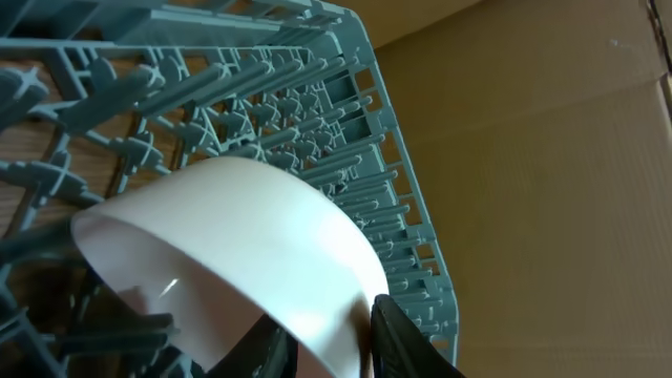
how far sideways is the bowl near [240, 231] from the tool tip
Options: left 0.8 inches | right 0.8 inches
left 0.8 inches
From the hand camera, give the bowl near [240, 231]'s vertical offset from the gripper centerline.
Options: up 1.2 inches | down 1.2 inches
up 1.2 inches
